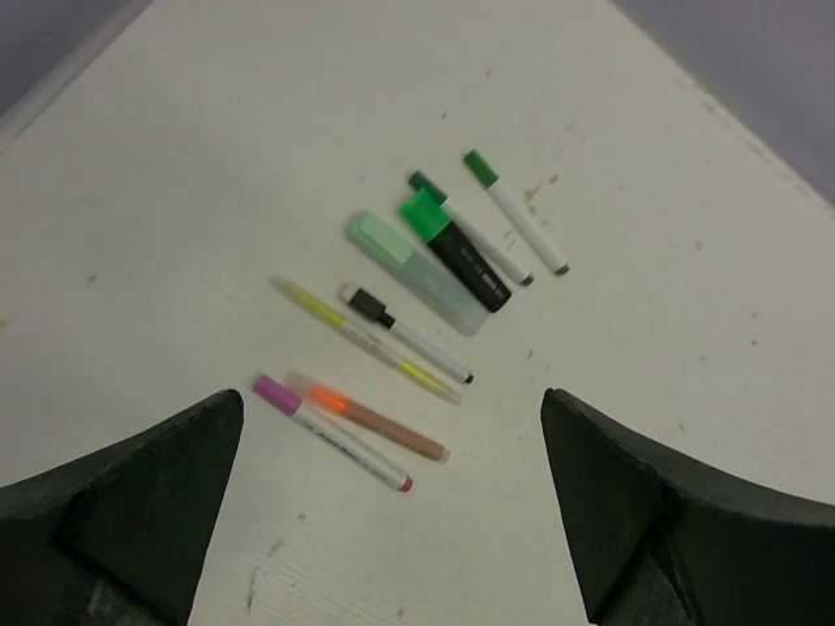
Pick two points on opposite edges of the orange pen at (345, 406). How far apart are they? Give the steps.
Actual size ≈ 12.2 cm
Edge pixels: (288, 378), (447, 457)
Apparent size = √((447 − 288)² + (457 − 378)²) = 178 px
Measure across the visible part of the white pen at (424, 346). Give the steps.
Actual size ≈ 11.2 cm
Edge pixels: (343, 288), (471, 380)
Apparent size = √((471 − 343)² + (380 − 288)²) = 158 px
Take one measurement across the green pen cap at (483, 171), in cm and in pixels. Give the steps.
Actual size ≈ 2.9 cm
Edge pixels: (469, 154), (492, 183)
Apparent size = √((492 − 469)² + (183 − 154)²) = 37 px
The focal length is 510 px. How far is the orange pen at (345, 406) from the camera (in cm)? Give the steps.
Distance = focal length × actual size ÷ apparent size = 510 × 12.2 ÷ 178 = 35.0 cm
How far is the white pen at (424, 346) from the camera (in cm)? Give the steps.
Distance = focal length × actual size ÷ apparent size = 510 × 11.2 ÷ 158 = 36.2 cm
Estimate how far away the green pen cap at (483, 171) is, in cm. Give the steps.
Distance = focal length × actual size ÷ apparent size = 510 × 2.9 ÷ 37 = 40.0 cm
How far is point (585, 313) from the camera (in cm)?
41.9
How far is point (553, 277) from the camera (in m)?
0.41
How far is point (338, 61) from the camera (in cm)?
37.5
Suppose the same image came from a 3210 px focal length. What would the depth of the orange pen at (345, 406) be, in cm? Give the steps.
Distance = focal length × actual size ÷ apparent size = 3210 × 12.2 ÷ 178 = 220.0 cm
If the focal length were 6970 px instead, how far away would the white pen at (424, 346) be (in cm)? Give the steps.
Distance = focal length × actual size ÷ apparent size = 6970 × 11.2 ÷ 158 = 494.1 cm
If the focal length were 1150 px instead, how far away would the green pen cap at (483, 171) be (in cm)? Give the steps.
Distance = focal length × actual size ÷ apparent size = 1150 × 2.9 ÷ 37 = 90.1 cm
